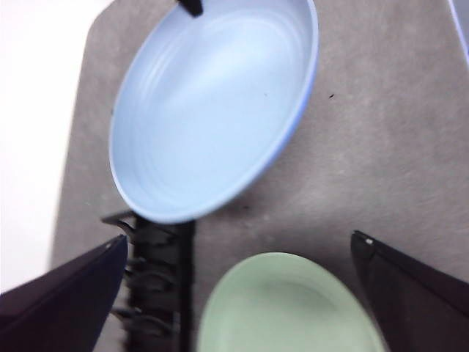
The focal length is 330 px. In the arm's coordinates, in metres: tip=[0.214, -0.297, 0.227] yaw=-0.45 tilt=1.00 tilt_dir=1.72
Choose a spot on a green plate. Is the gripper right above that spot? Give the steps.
Green plate: pixel (289, 304)
Going straight down, the gripper lands at: (410, 284)
Error right in the picture ≈ -0.113 m
Error up in the picture ≈ -0.012 m
Picture right, in the arm's axes = (cos(yaw), sin(yaw)) = (cos(-0.45), sin(-0.45)) = (0.900, -0.435)
Picture up, in the arm's axes = (-sin(yaw), cos(yaw)) = (0.435, 0.900)
Move = error right × picture right + error up × picture up = -0.113 × (0.900, -0.435) + (-0.012) × (0.435, 0.900) = (-0.107, 0.038) m
Target = tip + move = (0.214, -0.297) + (-0.107, 0.038) = (0.107, -0.259) m
Length of the move = √((-0.107)² + 0.038²) = 0.114 m
Lined up (within 0.02 m)? 0.114 ≥ 0.02, so no
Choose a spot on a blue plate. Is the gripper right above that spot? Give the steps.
Blue plate: pixel (212, 110)
Going straight down, the gripper lands at: (410, 284)
Error right in the picture ≈ -0.088 m
Error up in the picture ≈ 0.139 m
Picture right, in the arm's axes = (cos(yaw), sin(yaw)) = (cos(-0.45), sin(-0.45)) = (0.900, -0.435)
Picture up, in the arm's axes = (-sin(yaw), cos(yaw)) = (0.435, 0.900)
Move = error right × picture right + error up × picture up = -0.088 × (0.900, -0.435) + 0.139 × (0.435, 0.900) = (-0.019, 0.163) m
Target = tip + move = (0.214, -0.297) + (-0.019, 0.163) = (0.195, -0.134) m
Length of the move = √((-0.019)² + 0.163²) = 0.164 m
Lined up (within 0.02 m)? 0.164 ≥ 0.02, so no
